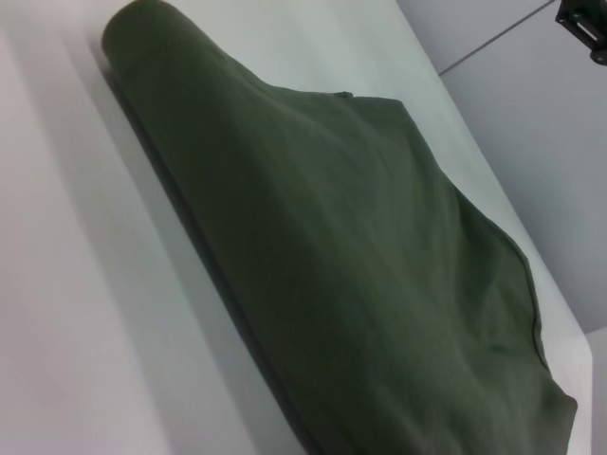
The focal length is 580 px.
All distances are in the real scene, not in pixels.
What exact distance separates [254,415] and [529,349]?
0.744 ft

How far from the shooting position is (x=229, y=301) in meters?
0.21

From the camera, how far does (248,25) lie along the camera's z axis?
0.34 meters

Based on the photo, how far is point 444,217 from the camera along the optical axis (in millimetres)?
337

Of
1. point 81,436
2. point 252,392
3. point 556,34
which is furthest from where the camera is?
point 556,34

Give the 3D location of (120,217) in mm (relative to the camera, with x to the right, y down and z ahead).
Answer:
(-56, -4, 185)

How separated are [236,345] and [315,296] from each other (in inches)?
1.40

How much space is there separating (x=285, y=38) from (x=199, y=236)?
0.678ft

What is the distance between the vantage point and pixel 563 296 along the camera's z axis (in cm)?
74.9

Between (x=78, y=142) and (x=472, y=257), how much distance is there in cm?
25.6

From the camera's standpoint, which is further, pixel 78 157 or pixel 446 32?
pixel 446 32

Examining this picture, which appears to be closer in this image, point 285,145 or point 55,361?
point 55,361

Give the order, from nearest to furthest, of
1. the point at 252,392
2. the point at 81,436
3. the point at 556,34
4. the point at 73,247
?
the point at 81,436 < the point at 73,247 < the point at 252,392 < the point at 556,34

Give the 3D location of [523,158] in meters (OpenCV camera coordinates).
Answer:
(0.288, -0.093, 0.744)

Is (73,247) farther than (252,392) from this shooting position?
No

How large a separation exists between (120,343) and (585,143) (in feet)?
2.28

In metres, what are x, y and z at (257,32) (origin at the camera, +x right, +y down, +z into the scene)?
(-0.023, -0.117, 0.340)

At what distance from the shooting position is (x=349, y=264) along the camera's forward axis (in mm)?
192

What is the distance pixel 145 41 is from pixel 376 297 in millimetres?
119

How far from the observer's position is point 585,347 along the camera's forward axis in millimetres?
687

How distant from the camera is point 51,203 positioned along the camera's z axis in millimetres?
166

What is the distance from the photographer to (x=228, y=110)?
196mm

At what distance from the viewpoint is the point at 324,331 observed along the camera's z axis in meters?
0.18
